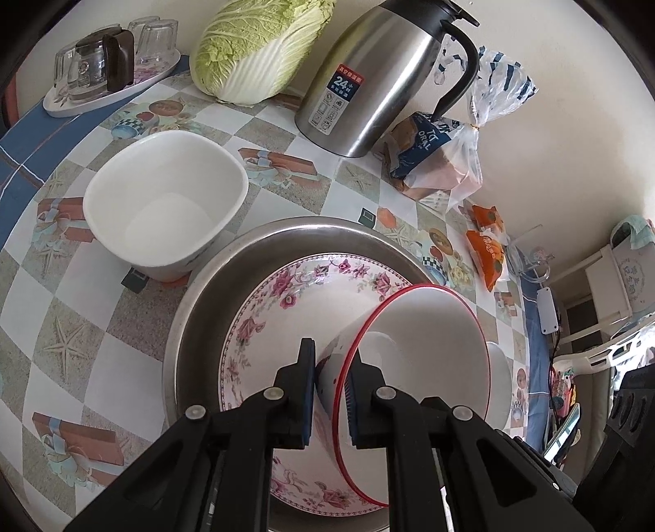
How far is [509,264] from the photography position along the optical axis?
0.45 m

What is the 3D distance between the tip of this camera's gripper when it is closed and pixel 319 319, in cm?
4.7

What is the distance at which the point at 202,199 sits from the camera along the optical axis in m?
0.19

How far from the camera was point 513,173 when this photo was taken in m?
0.38

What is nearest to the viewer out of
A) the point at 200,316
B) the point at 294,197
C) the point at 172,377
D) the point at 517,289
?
the point at 172,377

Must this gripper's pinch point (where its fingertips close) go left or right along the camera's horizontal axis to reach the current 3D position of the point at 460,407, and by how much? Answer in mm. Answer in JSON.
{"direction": "right", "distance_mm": 46}

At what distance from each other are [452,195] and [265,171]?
0.25m

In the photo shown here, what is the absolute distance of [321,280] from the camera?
17.8 cm

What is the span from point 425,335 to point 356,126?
0.26 meters

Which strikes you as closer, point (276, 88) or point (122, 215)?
point (122, 215)

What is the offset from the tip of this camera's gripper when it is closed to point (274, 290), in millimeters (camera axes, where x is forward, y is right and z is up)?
(20, -31, 29)

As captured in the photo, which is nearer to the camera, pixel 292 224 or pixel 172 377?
pixel 172 377

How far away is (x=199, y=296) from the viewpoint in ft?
0.40

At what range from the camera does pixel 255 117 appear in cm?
27.7

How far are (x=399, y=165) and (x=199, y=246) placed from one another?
0.947 feet

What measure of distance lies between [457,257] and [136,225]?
15.95 inches

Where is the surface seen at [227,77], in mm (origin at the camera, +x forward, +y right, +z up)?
(207, -118, 241)

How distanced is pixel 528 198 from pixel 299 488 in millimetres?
649

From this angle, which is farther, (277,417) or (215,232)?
(215,232)

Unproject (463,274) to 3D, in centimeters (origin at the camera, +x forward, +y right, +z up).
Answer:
(33.9, 20.7, 1.0)

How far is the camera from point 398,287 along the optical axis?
19.7 centimetres

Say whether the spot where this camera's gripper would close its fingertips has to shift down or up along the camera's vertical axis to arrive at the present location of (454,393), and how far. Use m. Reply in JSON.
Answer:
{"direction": "down", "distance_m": 0.041}

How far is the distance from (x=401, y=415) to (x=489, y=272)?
0.36 m

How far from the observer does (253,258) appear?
0.15 m

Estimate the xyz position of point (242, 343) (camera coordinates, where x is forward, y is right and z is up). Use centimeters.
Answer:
(13.3, -4.8, -3.5)

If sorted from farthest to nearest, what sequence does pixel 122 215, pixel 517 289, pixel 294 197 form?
1. pixel 517 289
2. pixel 294 197
3. pixel 122 215

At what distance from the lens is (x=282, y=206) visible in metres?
0.24
